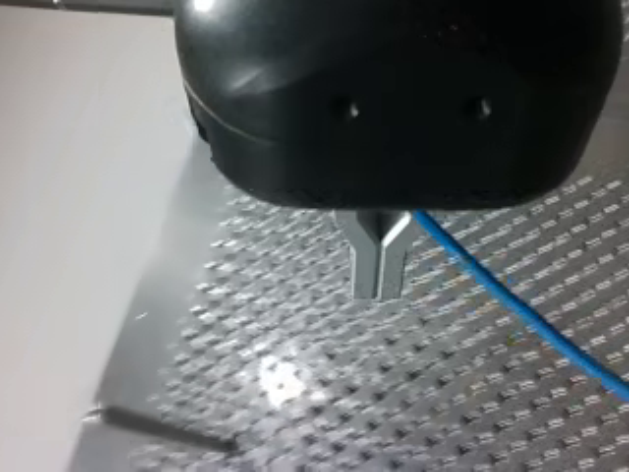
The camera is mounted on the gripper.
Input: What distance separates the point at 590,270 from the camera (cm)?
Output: Looks like 40.8 centimeters.
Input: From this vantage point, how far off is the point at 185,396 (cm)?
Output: The point at 185,396 sits about 43.8 centimeters away.
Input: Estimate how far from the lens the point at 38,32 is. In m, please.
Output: 0.647 meters, roughly.
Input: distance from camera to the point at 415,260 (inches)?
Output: Close to 17.4 inches.
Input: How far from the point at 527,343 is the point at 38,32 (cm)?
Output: I get 57.7 centimeters.
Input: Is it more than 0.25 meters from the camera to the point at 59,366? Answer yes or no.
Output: Yes.
